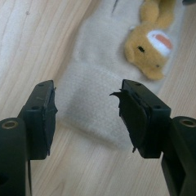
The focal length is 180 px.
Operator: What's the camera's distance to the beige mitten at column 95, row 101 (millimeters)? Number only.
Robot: 161
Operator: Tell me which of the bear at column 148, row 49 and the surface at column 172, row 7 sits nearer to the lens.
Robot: bear at column 148, row 49
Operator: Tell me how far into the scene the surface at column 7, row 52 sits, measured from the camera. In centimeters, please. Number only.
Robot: 16.5
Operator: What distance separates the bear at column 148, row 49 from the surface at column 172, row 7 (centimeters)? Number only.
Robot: 8.3
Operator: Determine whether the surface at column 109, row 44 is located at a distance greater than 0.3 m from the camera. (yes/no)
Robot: no
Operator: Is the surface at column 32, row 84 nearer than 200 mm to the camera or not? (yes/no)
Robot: yes
